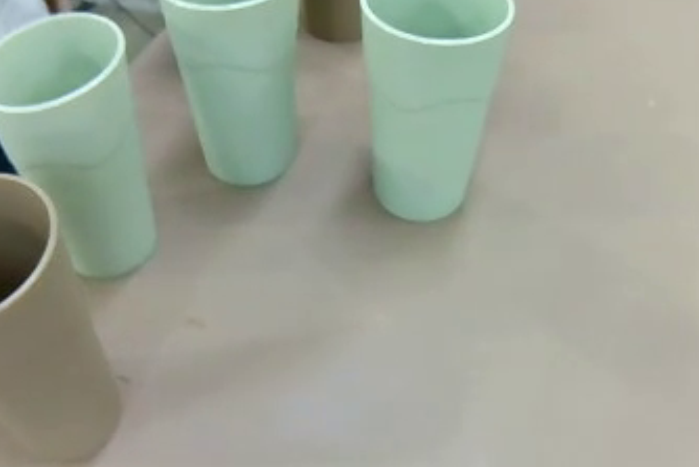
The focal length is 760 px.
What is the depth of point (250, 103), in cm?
47.5
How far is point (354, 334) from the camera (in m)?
0.475
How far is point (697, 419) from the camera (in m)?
0.445
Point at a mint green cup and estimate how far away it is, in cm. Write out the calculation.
Position in the image: (436, 19)
Edge pixels: (371, 92), (492, 92)
Apparent size = 492 − 371 = 121 px
Physical size ≈ 7.2 cm
Distance from the camera = focal length × physical size / apparent size = 760 × 7.2 / 121 = 45.2 cm
